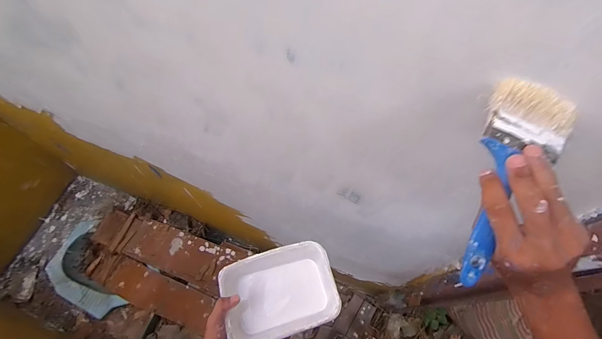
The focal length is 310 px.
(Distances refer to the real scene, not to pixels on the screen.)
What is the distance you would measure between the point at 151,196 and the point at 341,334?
110.1 centimetres

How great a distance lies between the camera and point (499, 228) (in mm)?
271

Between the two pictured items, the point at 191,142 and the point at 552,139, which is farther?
the point at 191,142

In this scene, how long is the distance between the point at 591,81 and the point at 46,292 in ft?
6.272

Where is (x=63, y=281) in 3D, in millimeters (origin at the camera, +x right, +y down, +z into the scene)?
(-1089, 515, 1386)

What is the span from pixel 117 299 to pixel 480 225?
4.976ft

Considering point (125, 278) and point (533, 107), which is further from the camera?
point (125, 278)

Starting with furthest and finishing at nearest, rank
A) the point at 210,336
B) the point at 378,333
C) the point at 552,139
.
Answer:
the point at 378,333 > the point at 210,336 > the point at 552,139

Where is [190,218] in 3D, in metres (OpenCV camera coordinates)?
(-0.520, 0.229, 1.430)

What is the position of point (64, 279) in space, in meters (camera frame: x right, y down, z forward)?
(-1.099, 0.509, 1.401)

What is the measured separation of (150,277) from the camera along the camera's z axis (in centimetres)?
134.2

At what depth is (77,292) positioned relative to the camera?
52.36 inches

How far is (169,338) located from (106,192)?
2.555ft

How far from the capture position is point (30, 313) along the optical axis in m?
1.296

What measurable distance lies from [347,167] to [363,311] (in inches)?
41.12

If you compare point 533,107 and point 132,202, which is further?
point 132,202

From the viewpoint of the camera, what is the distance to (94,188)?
61.68 inches

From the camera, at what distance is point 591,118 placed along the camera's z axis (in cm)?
28.5

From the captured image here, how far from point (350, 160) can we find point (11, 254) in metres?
1.718

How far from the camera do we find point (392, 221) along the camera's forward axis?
0.655 metres

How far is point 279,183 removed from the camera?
28.05 inches

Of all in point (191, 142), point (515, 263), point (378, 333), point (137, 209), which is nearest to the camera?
point (515, 263)

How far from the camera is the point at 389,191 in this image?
0.560 m
